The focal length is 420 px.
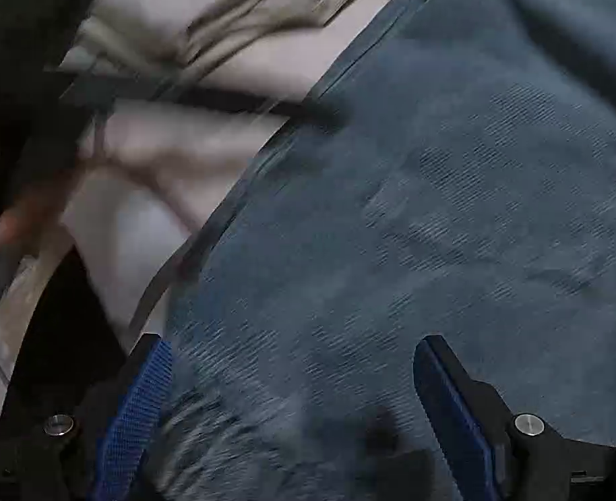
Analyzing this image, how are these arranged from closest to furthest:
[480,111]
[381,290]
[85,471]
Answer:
[85,471]
[381,290]
[480,111]

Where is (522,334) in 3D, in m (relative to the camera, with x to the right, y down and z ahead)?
(0.096, 0.038, 0.166)

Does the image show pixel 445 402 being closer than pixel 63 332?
Yes

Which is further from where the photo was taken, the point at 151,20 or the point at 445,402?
the point at 151,20

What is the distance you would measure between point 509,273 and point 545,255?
2.3cm

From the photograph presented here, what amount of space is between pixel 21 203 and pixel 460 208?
203 millimetres

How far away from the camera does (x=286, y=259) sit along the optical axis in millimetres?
197

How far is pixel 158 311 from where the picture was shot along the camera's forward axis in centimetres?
22.4

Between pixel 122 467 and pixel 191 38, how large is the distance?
0.29 meters

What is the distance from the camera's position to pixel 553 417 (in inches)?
5.66

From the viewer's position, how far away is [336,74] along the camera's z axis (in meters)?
0.26

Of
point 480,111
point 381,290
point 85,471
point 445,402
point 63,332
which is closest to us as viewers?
point 85,471

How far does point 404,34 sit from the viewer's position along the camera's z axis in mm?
259

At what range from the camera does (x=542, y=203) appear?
194 millimetres

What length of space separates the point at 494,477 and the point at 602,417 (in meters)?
0.12

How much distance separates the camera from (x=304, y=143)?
224 mm

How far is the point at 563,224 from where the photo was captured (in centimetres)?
18.7

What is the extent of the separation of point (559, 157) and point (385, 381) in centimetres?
16.2

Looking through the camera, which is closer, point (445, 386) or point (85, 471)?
point (85, 471)

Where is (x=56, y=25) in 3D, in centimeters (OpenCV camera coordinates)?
(-8.2, -7.3, 10.3)

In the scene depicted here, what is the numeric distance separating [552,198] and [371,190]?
0.331 ft

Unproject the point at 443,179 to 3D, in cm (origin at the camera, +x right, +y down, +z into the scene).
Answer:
(7.0, -3.6, 20.5)

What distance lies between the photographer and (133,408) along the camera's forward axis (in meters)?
0.08
